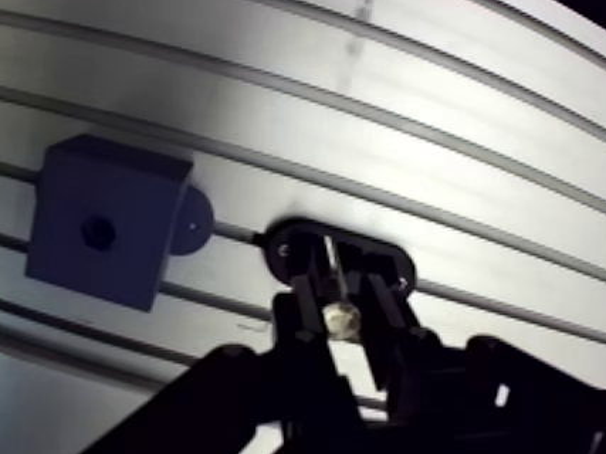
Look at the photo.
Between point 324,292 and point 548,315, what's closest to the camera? Point 324,292
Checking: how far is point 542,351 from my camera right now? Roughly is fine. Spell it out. Four hundred three millimetres
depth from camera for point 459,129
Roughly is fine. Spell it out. Three hundred forty-six millimetres
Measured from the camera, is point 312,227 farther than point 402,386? Yes
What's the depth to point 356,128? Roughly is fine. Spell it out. Three hundred thirty-nine millimetres
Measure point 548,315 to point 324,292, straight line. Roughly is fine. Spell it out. Two hundred ninety-five millimetres
